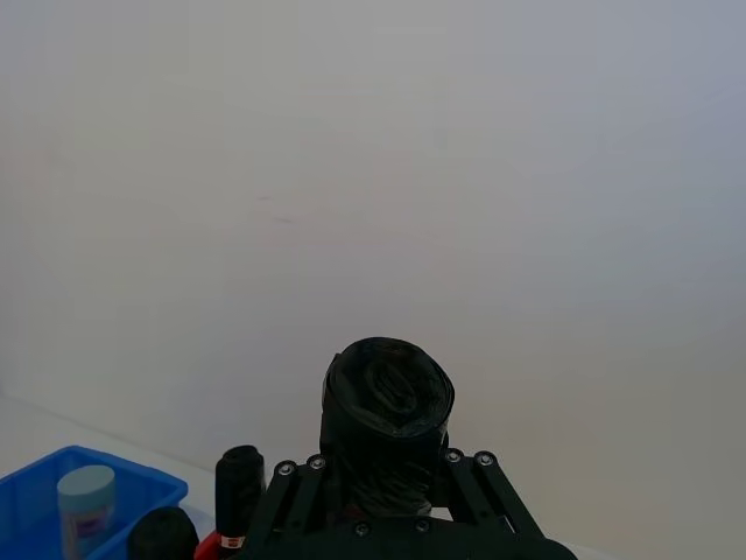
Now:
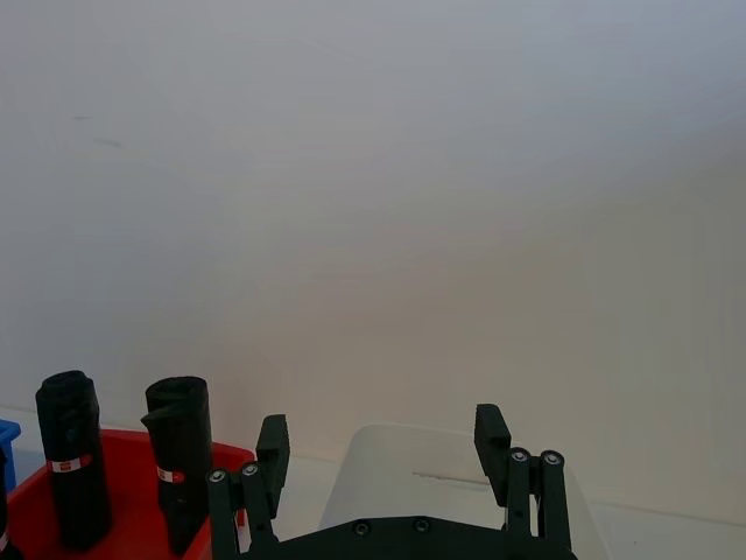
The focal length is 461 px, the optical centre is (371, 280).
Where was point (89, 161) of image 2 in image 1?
[269, 236]
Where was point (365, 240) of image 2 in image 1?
[542, 332]
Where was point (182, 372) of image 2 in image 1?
hidden
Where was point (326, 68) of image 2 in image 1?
[512, 153]
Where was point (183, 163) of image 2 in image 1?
[356, 242]
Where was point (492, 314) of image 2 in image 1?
[697, 429]
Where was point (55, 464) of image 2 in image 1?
[224, 539]
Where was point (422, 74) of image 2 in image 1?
[621, 159]
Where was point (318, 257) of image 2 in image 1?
[488, 344]
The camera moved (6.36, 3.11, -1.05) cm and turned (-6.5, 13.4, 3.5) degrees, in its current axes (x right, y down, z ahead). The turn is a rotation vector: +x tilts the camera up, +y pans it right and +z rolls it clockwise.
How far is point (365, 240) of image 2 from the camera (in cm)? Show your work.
In image 1: (542, 332)
Lens distortion: small
Corrected for the turn = (542, 332) rotated by (6.5, -13.4, -3.5) degrees = (428, 271)
Shift in x = 428 - 365 = 63 px
Pixels from centre = 428 - 371 = 57 px
Depth = (focal length * move right - pixels from centre * move ahead) / shift = (461 * 6.36 - 57 * (-1.05)) / 63 = (2931.96 - (-59.85)) / 63 = 2991.81 / 63 = 47.5 cm
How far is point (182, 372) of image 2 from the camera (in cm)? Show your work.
In image 1: hidden, so can't triangulate
Depth ~ 54.4 cm
